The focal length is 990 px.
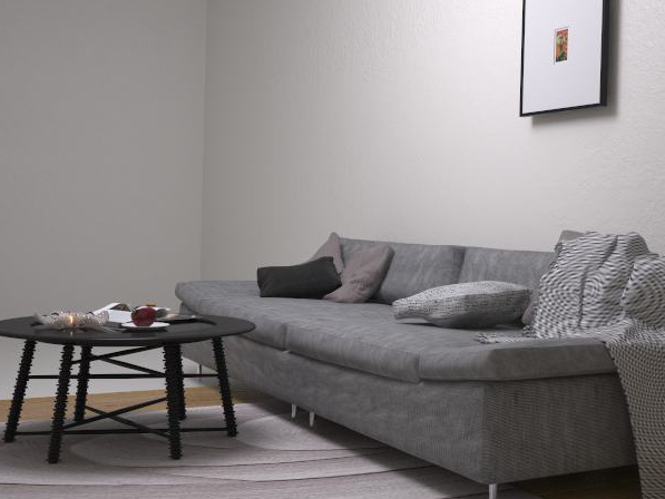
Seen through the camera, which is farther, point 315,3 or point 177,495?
point 315,3

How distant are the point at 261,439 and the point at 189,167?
529 cm

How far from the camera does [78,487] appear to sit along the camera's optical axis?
314cm

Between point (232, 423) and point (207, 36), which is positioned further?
point (207, 36)

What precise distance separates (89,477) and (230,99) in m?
5.35

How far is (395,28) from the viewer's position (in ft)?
18.6

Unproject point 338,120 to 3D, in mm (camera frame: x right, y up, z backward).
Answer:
(38, 825, -6365)

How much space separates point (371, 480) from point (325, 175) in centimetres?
356

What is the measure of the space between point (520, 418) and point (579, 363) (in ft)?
0.78

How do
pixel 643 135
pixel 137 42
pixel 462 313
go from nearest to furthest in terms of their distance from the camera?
pixel 462 313
pixel 643 135
pixel 137 42

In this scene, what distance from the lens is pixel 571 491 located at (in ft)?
10.1

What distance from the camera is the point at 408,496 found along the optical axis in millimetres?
3004

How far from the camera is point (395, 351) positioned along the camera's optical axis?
3.24 metres

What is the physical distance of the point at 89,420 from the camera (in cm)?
362

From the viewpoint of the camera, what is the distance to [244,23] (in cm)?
795

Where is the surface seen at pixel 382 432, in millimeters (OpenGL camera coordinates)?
(168, -610, -3301)

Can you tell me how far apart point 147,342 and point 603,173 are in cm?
193

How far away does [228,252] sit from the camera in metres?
8.22

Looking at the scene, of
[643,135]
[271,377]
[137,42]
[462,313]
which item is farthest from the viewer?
[137,42]

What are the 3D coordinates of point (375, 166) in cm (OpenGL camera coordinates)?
(26, 49, -588)

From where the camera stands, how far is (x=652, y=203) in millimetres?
3741

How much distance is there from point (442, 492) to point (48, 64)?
20.6 feet

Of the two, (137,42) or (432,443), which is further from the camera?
(137,42)
